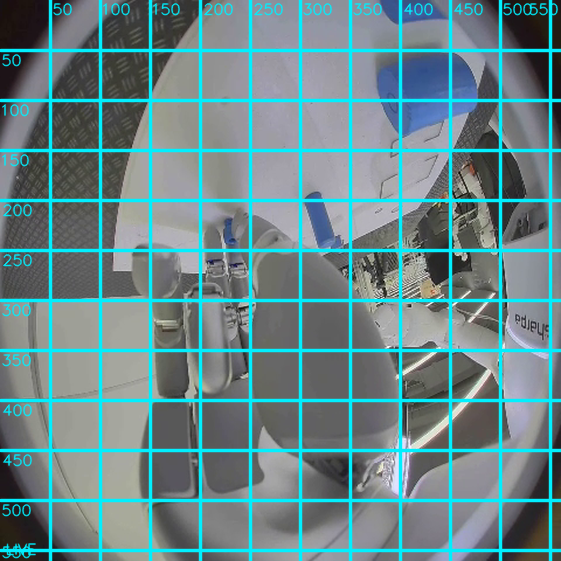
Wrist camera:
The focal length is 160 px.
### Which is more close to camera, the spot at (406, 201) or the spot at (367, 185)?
the spot at (367, 185)

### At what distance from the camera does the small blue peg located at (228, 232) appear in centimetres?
12.3 centimetres

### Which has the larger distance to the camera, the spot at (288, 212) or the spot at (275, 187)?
the spot at (288, 212)

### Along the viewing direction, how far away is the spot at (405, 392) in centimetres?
50.2 centimetres

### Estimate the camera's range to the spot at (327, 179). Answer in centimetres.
12.5 centimetres

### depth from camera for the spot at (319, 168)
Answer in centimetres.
11.1 centimetres

